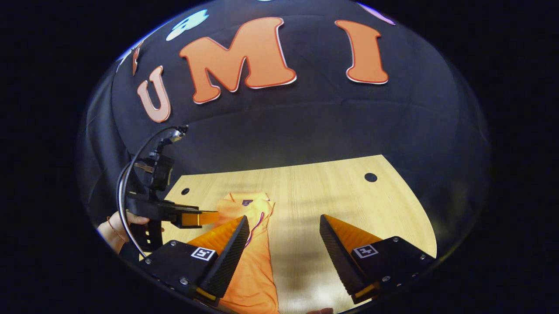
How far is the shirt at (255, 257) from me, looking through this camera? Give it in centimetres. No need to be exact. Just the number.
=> 27
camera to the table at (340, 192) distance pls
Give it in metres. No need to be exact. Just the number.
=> 0.42
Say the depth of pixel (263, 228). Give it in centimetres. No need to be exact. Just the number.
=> 35
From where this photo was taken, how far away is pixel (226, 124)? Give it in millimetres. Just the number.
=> 448
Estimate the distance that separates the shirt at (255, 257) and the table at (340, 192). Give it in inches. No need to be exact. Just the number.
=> 13
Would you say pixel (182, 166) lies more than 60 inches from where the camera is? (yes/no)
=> No
